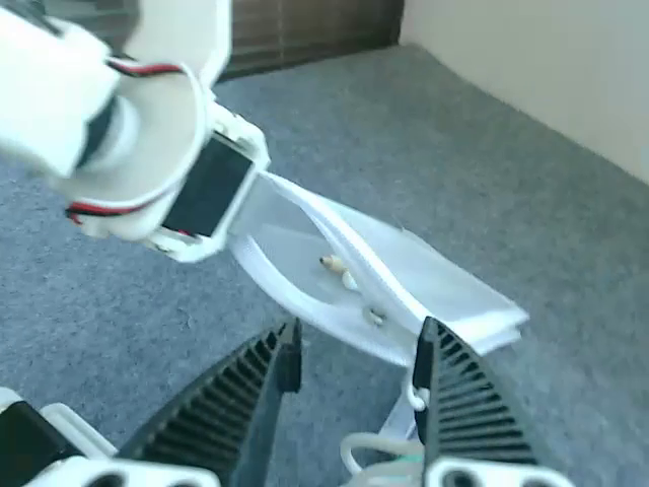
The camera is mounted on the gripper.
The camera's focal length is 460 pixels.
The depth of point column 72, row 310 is 348 millimeters.
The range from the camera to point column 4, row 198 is 440 millimeters.
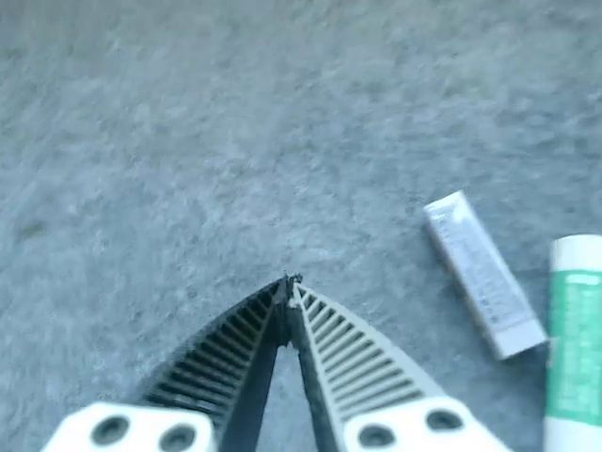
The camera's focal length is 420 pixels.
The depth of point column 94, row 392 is 180 millimeters.
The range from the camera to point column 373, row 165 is 189 millimeters.
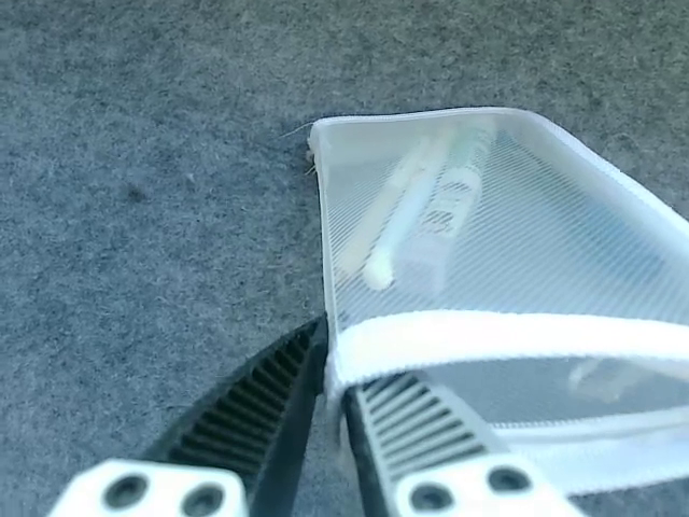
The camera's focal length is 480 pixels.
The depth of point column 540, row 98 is 286 millimeters.
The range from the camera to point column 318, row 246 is 274 millimeters.
